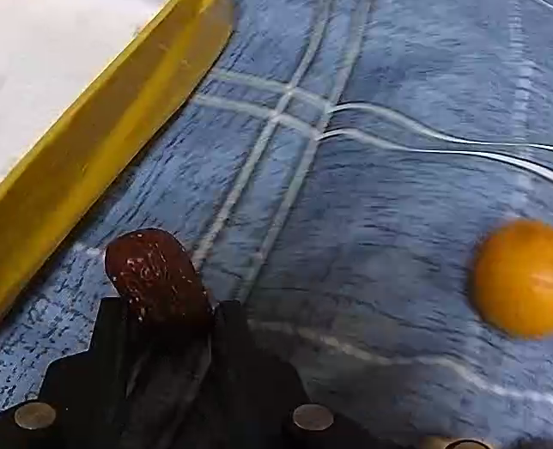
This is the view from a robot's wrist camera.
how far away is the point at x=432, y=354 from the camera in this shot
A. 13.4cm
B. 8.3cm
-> A
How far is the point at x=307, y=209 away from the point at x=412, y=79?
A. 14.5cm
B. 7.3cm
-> B
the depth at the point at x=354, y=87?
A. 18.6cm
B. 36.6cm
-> A
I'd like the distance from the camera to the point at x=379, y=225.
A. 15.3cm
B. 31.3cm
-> A
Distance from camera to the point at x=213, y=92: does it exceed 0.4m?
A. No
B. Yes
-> A
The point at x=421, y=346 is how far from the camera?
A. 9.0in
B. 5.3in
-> B
